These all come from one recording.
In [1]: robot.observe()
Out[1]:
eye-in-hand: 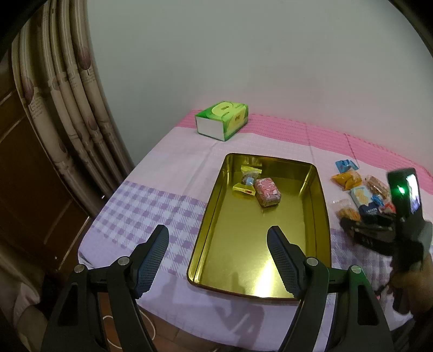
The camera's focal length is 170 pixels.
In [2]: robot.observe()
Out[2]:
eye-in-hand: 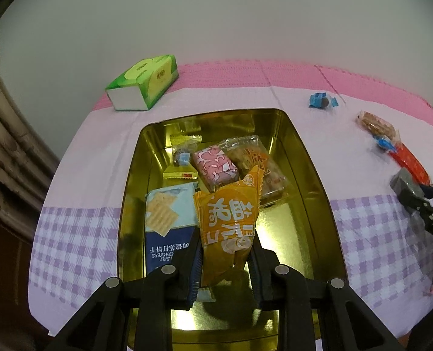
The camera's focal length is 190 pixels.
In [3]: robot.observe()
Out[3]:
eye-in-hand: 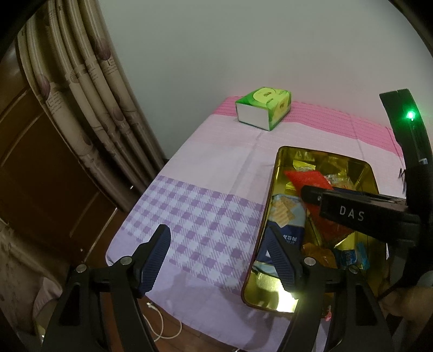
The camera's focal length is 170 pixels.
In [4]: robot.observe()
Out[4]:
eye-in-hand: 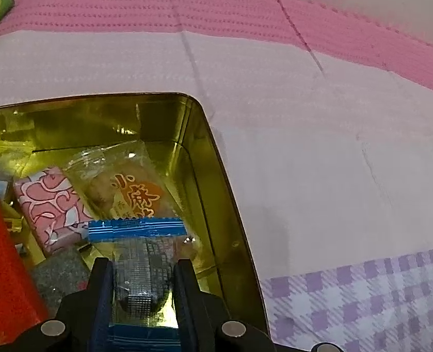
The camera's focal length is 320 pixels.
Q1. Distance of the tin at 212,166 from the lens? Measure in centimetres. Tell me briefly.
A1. 17.3 centimeters or so.

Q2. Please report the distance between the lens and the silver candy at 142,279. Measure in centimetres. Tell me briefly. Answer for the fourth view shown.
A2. 11.0 centimeters, roughly.

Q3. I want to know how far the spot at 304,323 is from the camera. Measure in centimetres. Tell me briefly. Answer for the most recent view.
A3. 17.8 centimeters or so.

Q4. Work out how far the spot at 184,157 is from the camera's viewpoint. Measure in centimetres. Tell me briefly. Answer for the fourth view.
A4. Somewhere near 20.8 centimeters.

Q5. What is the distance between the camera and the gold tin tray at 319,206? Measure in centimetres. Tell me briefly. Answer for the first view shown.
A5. 23.0 centimeters or so.

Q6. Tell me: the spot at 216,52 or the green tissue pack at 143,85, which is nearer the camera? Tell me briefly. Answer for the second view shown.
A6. The green tissue pack at 143,85.

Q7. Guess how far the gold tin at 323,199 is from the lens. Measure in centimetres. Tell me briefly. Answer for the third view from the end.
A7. Approximately 13.9 centimeters.

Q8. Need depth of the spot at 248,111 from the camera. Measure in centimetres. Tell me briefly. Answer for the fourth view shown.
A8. It's about 25.9 centimeters away.

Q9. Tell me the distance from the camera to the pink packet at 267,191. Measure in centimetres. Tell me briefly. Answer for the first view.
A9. Somewhere near 26.8 centimeters.

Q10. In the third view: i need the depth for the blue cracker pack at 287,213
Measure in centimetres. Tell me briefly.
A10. 21.1 centimeters from the camera.

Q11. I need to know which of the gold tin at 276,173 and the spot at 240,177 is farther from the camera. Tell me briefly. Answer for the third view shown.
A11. I'd go with the spot at 240,177.

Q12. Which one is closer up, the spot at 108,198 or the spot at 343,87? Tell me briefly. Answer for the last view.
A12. I'd say the spot at 108,198.

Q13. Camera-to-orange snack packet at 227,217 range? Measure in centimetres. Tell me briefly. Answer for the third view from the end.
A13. I'd estimate 9.6 centimeters.

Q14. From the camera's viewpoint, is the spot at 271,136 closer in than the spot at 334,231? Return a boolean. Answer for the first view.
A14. false

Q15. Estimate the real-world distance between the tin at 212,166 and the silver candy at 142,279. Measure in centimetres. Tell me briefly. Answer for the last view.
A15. They're about 8.0 centimeters apart.

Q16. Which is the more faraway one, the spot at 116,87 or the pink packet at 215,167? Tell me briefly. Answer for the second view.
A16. I'd go with the spot at 116,87.

